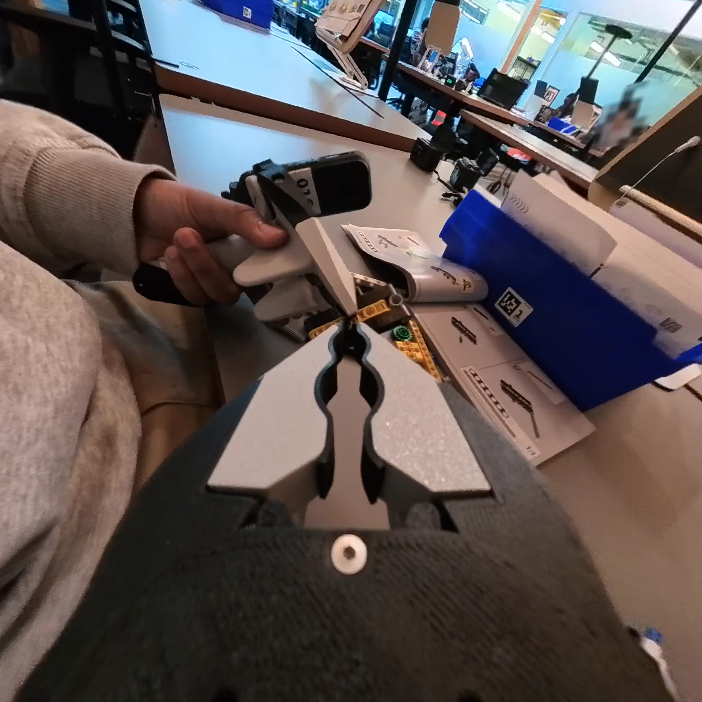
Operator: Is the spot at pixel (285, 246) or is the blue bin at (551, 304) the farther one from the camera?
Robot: blue bin at (551, 304)
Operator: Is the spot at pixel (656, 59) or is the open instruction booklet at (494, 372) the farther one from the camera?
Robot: spot at pixel (656, 59)
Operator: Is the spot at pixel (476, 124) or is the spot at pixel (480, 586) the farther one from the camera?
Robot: spot at pixel (476, 124)
